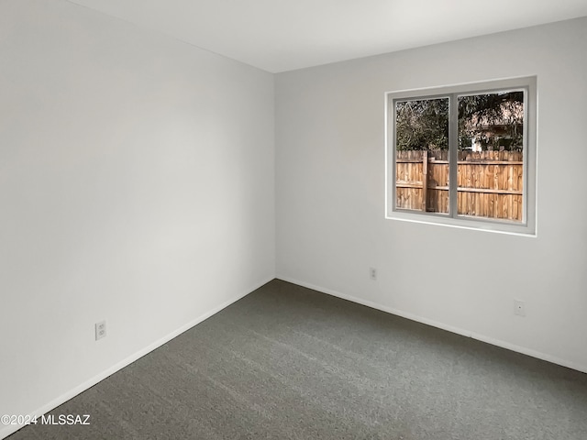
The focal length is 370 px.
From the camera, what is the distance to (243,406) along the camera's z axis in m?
2.18

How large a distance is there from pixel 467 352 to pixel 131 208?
264cm

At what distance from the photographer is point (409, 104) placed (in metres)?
3.31

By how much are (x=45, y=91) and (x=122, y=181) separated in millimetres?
674

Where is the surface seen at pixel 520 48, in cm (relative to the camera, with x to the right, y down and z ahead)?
(157, -119, 258)

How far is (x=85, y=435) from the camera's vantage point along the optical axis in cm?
196

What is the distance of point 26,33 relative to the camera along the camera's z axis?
1.96m

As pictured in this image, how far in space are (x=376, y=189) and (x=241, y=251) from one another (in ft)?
4.74

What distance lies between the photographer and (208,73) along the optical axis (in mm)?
3139

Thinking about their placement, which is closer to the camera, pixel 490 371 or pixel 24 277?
pixel 24 277

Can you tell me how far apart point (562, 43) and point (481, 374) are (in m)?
2.23

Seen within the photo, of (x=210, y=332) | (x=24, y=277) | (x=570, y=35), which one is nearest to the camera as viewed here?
(x=24, y=277)

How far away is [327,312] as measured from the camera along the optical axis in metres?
3.44

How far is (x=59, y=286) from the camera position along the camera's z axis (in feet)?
7.18

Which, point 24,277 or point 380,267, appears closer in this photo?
point 24,277

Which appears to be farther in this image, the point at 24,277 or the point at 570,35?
the point at 570,35

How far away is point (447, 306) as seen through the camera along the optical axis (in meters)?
3.08

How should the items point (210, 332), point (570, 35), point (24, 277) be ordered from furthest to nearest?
point (210, 332) → point (570, 35) → point (24, 277)

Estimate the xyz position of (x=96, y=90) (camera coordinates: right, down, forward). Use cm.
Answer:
(-122, -80, 231)

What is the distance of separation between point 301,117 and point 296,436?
286cm

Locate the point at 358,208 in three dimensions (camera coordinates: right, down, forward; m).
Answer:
(0.61, -0.11, 3.53)

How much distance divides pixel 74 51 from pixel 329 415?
2569 mm

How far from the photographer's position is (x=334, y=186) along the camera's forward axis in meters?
3.66
